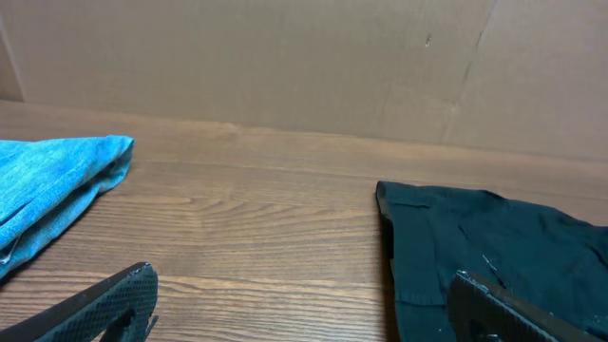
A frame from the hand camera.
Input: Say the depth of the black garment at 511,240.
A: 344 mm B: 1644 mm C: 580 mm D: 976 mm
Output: A
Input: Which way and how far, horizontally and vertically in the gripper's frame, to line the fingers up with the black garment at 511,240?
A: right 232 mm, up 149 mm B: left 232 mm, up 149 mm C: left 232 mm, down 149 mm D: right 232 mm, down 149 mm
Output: D
